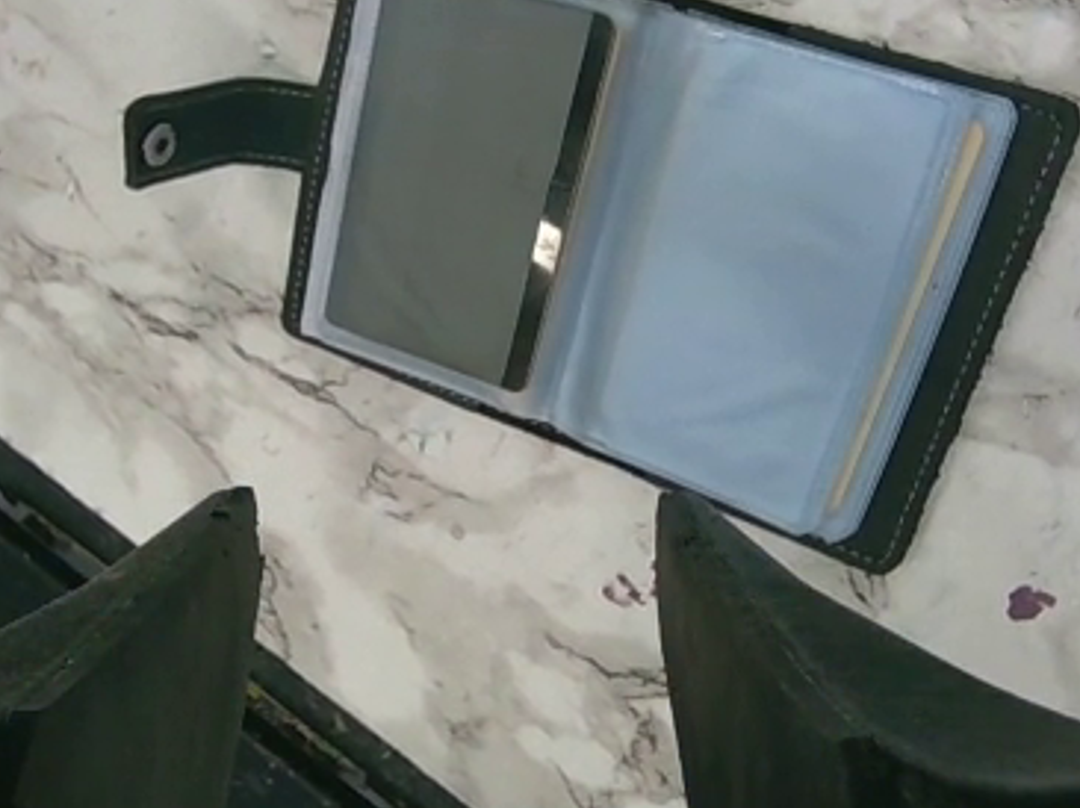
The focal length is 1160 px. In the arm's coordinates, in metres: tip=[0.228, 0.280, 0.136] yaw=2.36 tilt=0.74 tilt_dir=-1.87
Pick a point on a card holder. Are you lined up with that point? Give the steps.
Card holder: at (697, 240)
Where the gripper would land if lowered straight down: (676, 346)
Error right in the picture ≈ 0.004 m
Error up in the picture ≈ 0.023 m
Picture right, in the arm's axes = (cos(yaw), sin(yaw)) = (cos(2.36), sin(2.36)) = (-0.710, 0.704)
Picture up, in the arm's axes = (-sin(yaw), cos(yaw)) = (-0.704, -0.710)
Move = error right × picture right + error up × picture up = 0.004 × (-0.710, 0.704) + 0.023 × (-0.704, -0.710) = (-0.019, -0.014) m
New position = tip + move = (0.228, 0.280) + (-0.019, -0.014) = (0.209, 0.266) m
Distance to move = √((-0.019)² + (-0.014)²) = 0.024 m
Lined up (within 0.02 m)? 0.024 ≥ 0.02, so no
